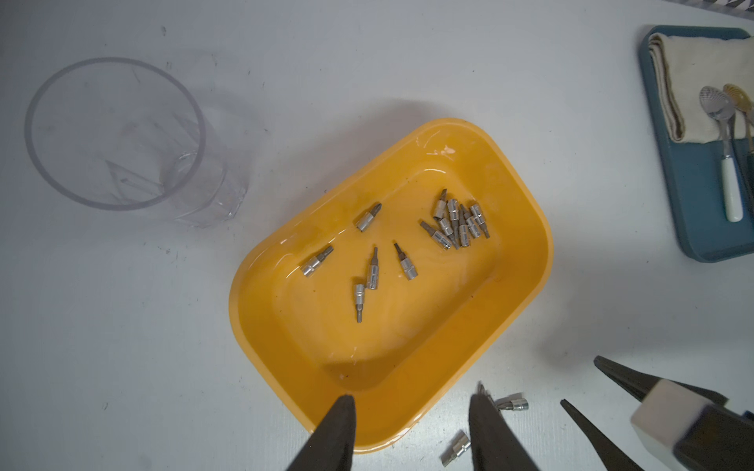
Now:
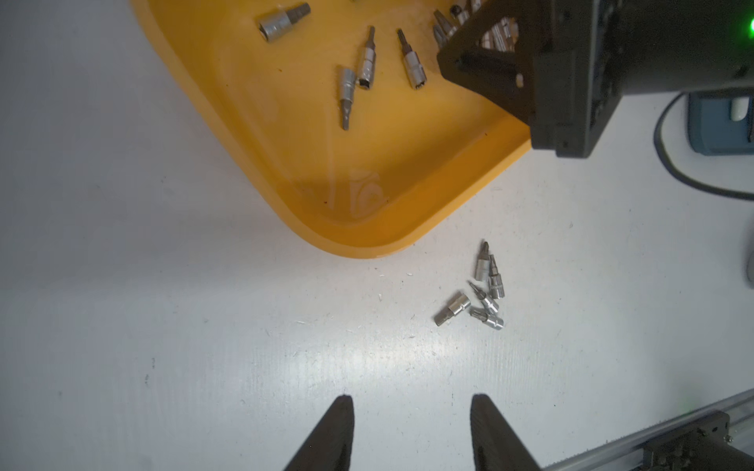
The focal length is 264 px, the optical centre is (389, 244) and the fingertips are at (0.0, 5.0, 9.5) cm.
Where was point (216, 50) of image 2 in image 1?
[274, 293]
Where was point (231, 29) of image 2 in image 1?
[284, 275]
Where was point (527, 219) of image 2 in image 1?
[520, 356]
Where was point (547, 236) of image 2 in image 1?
[543, 368]
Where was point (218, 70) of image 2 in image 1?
[275, 305]
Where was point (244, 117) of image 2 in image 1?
[289, 330]
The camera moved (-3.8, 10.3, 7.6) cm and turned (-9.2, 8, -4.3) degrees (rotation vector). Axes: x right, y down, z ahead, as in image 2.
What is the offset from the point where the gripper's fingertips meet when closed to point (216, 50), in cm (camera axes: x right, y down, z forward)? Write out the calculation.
In image 1: (274, 293)
Lens distortion: small
With the camera's turn undone = (274, 293) rotated by (9.2, -8, 4.3) degrees = (227, 241)
Parallax in y = 241 - 50 = 191 px
Pixels from centre = 241 - 244 = -3 px
Depth = (focal length * move down - pixels from centre * move ahead) / parallax = (264 * 10.3 - (-3) * 7.6) / 191 = (2719.2 - (-22.8)) / 191 = 2742 / 191 = 14.4 cm
Right of the camera: about -9.5 cm
Down from the camera: about -10.0 cm
Offset = (right, down, depth) - fingertips = (-9.5, -10.0, 14.4) - (0.0, 5.0, 9.5) = (-9.5, -15.0, 4.9) cm
If I closed now, would that point be between the fingertips? no
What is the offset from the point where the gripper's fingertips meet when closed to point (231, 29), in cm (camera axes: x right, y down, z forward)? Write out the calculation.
In image 1: (284, 275)
Lens distortion: small
With the camera's turn undone = (284, 275) rotated by (9.2, -8, 4.3) degrees = (238, 223)
Parallax in y = 223 - 29 = 194 px
Pixels from centre = 223 - 244 = -21 px
Depth = (focal length * move down - pixels from centre * move ahead) / parallax = (264 * 10.3 - (-21) * 7.6) / 194 = (2719.2 - (-159.6)) / 194 = 2878.8 / 194 = 14.8 cm
Right of the camera: about -8.9 cm
Down from the camera: about -11.3 cm
Offset = (right, down, depth) - fingertips = (-8.9, -11.3, 14.8) - (0.0, 5.0, 9.5) = (-8.9, -16.3, 5.3) cm
If I closed now, would that point be between the fingertips? no
